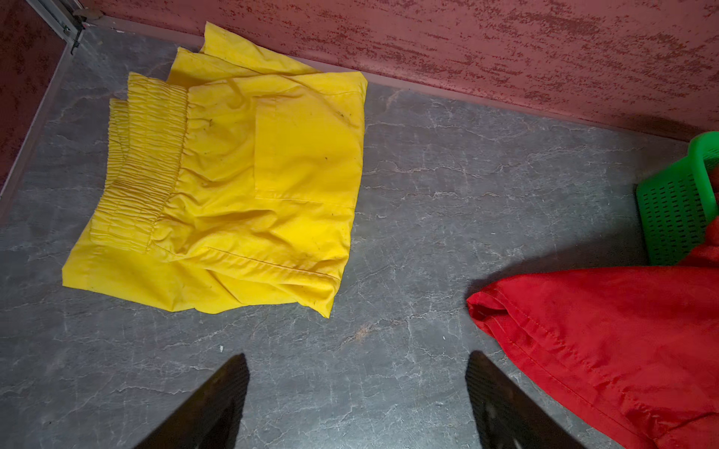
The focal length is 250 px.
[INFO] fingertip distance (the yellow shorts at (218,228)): 0.234 metres
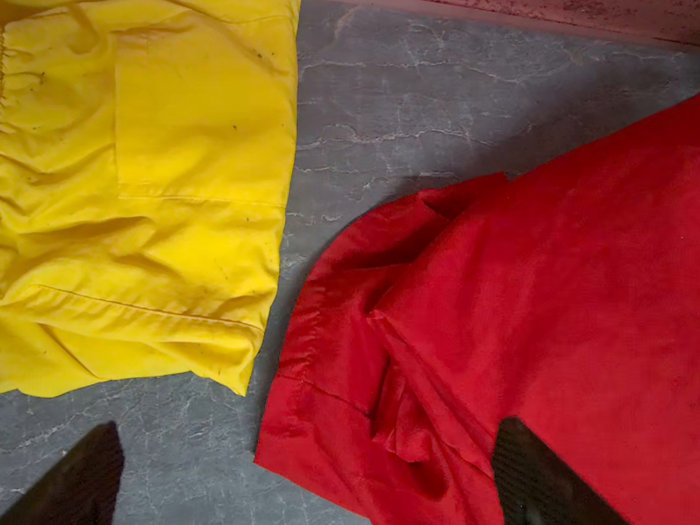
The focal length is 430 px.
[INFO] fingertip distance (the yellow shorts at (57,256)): 0.239 metres
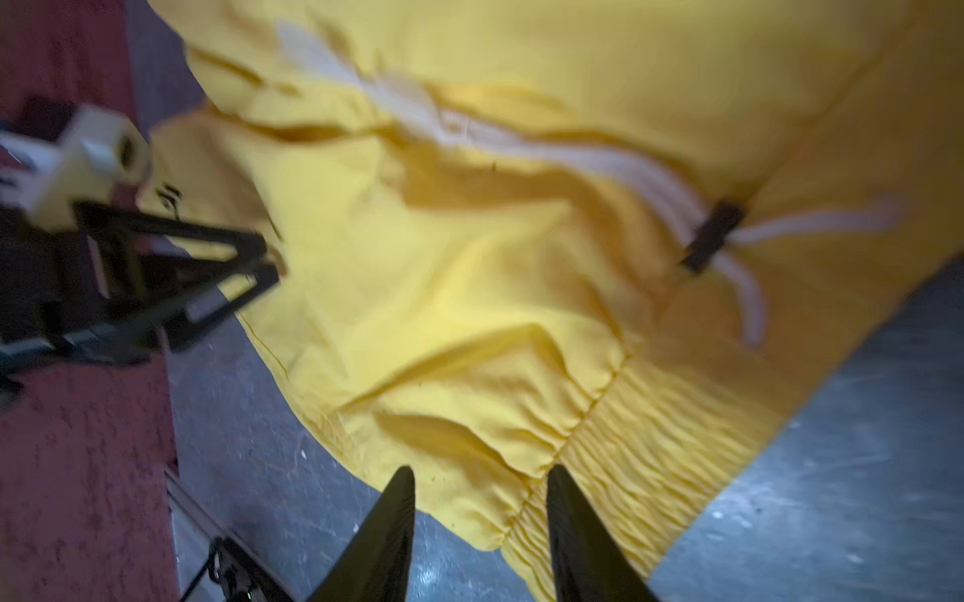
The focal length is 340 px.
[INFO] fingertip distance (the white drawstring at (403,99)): 0.160 metres
